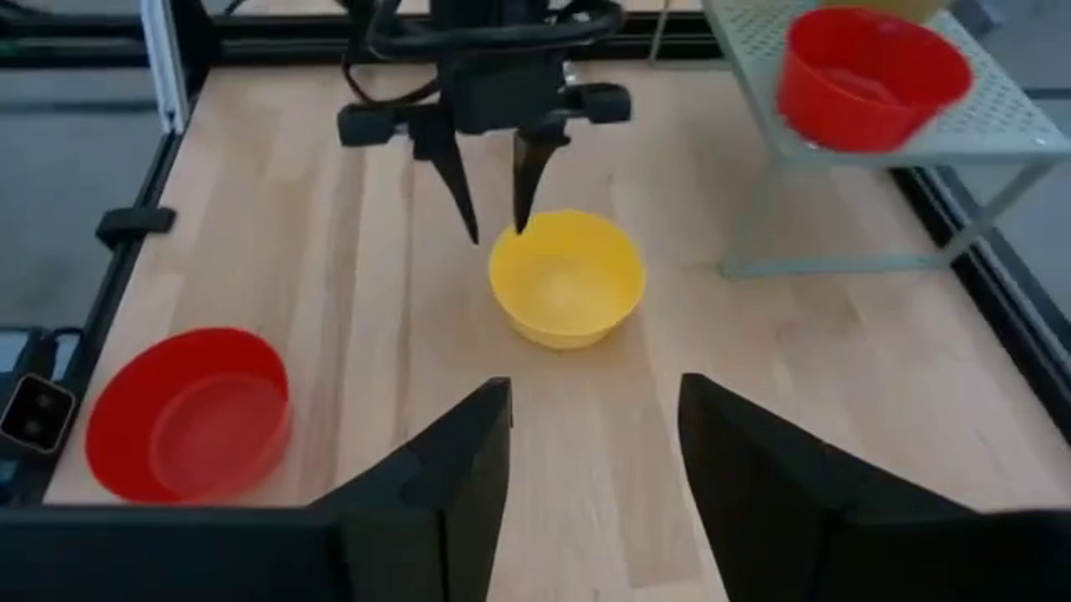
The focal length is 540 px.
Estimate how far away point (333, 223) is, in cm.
48.5
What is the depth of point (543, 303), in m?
0.44
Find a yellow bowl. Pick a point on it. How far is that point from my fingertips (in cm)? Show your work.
Where the fingertips would meet: at (589, 395), depth ≈ 10.9 cm
Yellow bowl: at (566, 268), depth ≈ 45.7 cm
Forward = object depth - fingertip depth = 45.7 - 10.9 = 34.8 cm
Right of the fingertips ≈ 1.4 cm
Down from the fingertips ≈ -4.8 cm
Straight-line distance = sqrt(forward^2 + right^2 + down^2) = sqrt(34.8^2 + 1.4^2 + (-4.8)^2) = 35.2 cm
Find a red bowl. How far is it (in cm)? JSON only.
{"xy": [876, 72], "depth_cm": 40.0}
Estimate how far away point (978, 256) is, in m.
0.48
